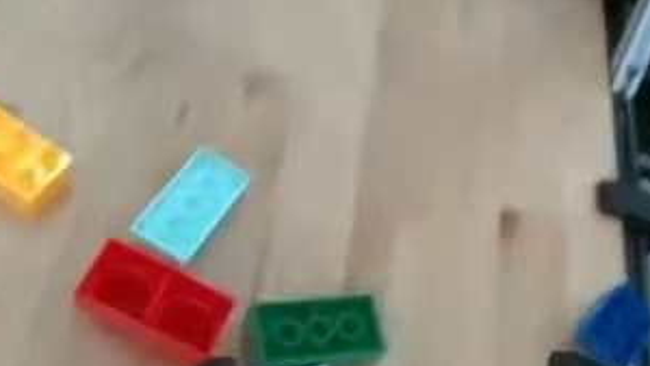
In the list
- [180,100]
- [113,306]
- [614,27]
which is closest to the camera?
[113,306]

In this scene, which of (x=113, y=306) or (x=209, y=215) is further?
(x=209, y=215)

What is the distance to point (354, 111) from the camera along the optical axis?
0.442m

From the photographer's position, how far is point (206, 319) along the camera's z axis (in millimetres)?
312

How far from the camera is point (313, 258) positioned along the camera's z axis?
0.377 m

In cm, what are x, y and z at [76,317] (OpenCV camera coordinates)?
(-11.5, 6.2, 32.0)

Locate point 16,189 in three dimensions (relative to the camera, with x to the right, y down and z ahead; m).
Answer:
(-0.142, 0.003, 0.323)

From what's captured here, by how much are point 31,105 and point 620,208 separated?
1.199 feet

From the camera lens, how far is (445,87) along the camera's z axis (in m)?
0.481

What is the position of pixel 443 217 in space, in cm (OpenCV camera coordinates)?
(7.1, 2.1, 42.1)

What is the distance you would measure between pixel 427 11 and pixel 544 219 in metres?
0.173

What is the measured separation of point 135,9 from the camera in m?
0.429

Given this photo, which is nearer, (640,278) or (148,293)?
(148,293)

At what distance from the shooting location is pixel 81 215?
348 mm

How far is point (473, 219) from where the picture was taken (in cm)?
42.8

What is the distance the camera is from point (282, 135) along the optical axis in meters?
0.415

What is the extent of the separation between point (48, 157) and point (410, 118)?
22.2 cm

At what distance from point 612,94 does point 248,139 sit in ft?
0.960

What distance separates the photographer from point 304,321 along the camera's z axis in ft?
1.114

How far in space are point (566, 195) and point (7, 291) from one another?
13.41 inches

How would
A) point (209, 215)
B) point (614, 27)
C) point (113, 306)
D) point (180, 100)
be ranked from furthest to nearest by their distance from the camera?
point (614, 27) → point (180, 100) → point (209, 215) → point (113, 306)

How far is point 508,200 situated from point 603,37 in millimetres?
205

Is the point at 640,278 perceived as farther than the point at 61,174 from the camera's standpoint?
Yes
